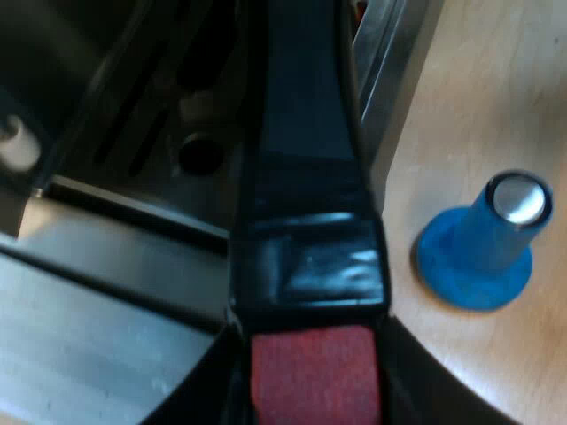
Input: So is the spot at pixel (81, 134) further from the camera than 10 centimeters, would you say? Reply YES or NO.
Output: YES.
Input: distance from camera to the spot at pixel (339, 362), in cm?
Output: About 8.5 centimeters.
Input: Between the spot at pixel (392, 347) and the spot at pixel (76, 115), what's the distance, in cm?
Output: About 19.3 centimeters.
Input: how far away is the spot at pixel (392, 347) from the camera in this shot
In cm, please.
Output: About 8.7 centimeters.
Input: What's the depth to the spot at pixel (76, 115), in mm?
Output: About 232 millimeters.
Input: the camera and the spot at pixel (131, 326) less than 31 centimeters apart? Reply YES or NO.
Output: YES.
